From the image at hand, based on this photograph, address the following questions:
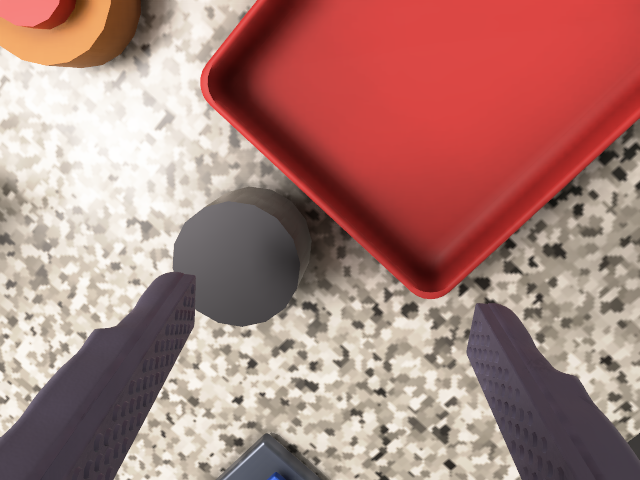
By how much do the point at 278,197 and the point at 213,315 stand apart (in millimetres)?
53

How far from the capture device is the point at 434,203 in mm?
222

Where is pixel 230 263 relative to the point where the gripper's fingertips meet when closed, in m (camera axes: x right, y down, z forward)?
(-0.037, -0.013, 0.040)

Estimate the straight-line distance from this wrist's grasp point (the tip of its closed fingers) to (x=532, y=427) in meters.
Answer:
0.07

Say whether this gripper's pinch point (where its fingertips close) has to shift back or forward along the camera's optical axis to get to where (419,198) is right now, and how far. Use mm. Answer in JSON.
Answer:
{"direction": "forward", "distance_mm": 55}

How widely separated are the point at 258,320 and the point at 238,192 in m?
0.05

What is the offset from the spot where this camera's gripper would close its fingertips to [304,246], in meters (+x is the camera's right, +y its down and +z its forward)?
(-0.010, -0.019, 0.051)

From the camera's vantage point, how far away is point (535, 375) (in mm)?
125

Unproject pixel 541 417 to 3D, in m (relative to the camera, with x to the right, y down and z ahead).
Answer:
(0.044, 0.035, 0.112)

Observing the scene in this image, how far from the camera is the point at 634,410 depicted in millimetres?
237

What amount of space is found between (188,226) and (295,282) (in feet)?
0.14

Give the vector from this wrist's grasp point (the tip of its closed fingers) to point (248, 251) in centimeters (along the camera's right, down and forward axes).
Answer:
(-3.0, -1.8, 3.8)

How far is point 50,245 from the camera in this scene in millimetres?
249

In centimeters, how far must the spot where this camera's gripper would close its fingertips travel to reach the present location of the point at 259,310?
5.1

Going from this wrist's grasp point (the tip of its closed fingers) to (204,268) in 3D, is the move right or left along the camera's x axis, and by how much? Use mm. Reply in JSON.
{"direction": "left", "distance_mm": 46}

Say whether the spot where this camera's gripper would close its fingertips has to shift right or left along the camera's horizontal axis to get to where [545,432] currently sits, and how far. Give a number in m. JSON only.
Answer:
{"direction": "right", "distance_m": 0.040}

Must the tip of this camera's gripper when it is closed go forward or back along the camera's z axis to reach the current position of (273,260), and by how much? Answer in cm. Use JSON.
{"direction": "forward", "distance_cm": 3.8}

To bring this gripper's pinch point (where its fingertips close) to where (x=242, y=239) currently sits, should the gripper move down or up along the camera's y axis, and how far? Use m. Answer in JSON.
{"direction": "up", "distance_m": 0.022}

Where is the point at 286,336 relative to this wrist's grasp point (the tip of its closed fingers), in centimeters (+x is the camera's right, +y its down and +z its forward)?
(-1.8, 2.0, 8.0)

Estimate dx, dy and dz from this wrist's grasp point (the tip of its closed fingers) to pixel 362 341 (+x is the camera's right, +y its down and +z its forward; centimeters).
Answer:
(1.4, 2.2, 7.7)
